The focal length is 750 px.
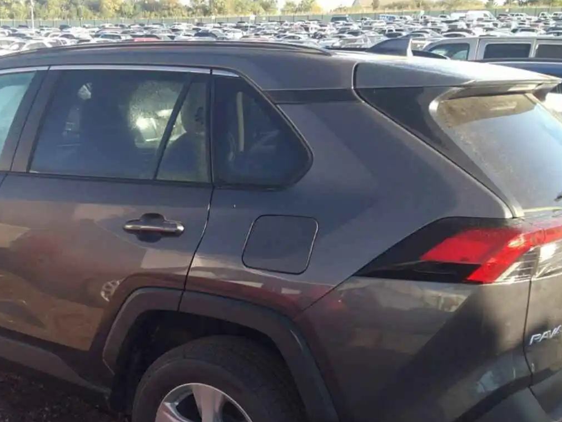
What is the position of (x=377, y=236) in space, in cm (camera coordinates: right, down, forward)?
(29, 8, 239)

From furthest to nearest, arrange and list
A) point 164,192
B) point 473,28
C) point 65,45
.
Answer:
point 473,28 → point 65,45 → point 164,192

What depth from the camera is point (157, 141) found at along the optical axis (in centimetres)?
297

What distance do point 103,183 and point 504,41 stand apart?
1130 cm

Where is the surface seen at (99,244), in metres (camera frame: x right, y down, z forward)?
(-0.72, 0.13, 2.89)

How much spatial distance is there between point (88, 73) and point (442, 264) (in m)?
1.80

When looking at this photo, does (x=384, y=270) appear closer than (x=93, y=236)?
Yes

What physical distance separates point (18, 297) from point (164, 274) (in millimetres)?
879

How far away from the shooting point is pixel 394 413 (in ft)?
7.90

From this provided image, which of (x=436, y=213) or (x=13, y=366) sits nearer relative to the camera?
(x=436, y=213)

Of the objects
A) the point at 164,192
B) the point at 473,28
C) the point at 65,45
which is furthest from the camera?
the point at 473,28

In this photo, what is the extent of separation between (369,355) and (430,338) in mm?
195

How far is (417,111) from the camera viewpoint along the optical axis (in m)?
2.56

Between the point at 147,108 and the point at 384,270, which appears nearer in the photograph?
the point at 384,270

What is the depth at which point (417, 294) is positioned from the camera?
233 cm

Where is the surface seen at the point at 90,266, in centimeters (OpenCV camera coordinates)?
(-76, 22, 291)

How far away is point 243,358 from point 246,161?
71cm

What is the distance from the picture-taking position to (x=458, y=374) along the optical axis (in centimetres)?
235

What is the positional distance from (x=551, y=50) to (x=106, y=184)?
1110 cm

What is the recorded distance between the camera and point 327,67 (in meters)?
2.74

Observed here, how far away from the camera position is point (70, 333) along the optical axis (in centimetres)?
305

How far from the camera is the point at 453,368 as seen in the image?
235cm

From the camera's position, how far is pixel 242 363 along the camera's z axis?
2609 mm
